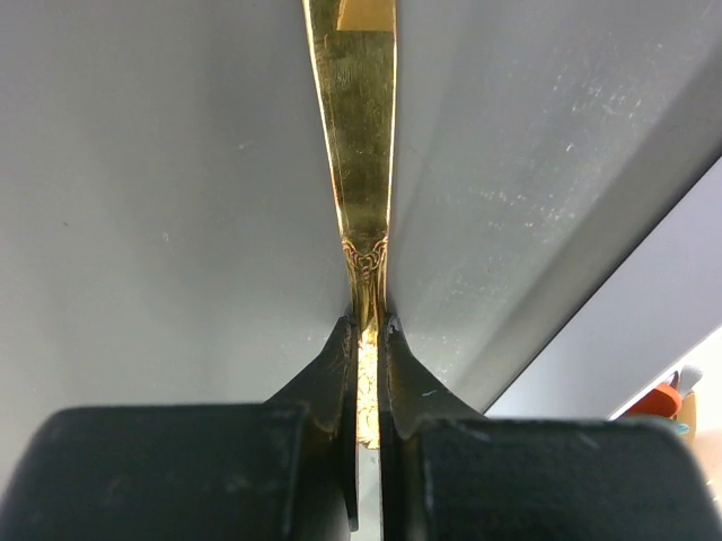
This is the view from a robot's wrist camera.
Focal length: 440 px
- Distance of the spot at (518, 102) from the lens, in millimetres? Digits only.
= 105
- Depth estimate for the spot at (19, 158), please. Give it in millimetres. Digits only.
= 120
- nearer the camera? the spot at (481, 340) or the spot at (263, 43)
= spot at (263, 43)
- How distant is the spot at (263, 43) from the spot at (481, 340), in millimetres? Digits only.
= 113
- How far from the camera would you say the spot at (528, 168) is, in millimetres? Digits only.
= 114
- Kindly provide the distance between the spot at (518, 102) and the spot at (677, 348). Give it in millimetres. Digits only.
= 70
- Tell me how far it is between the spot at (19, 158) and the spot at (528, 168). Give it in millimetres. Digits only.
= 138
